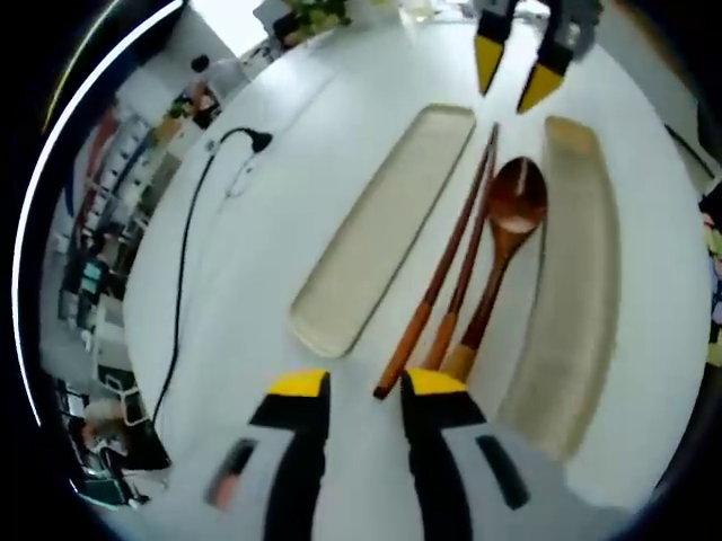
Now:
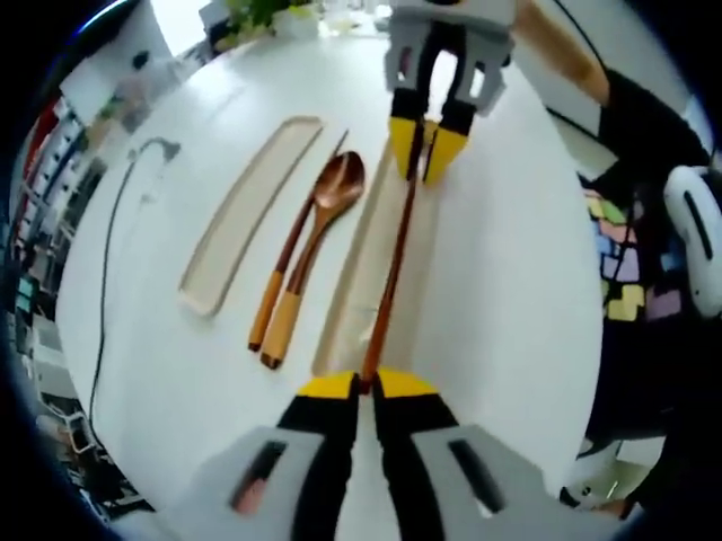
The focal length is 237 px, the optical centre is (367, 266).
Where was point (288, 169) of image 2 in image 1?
[438, 169]
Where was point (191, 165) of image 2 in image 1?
[287, 156]
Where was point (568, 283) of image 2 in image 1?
out of view
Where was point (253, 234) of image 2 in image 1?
[403, 257]
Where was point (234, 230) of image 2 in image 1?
[371, 248]
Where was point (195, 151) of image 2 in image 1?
[290, 142]
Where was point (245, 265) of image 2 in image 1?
[395, 300]
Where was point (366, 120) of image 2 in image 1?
[512, 114]
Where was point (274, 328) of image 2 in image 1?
hidden
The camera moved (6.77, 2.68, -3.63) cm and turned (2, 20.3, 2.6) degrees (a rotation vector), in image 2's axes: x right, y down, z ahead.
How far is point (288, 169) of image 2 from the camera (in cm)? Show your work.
Match in image 1: (438, 169)
Lens distortion: too large to triangulate
Estimated depth ≈ 20.8 cm
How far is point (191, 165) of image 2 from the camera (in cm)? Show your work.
Match in image 1: (287, 156)
Lens distortion: too large to triangulate
Estimated depth ≈ 24.0 cm
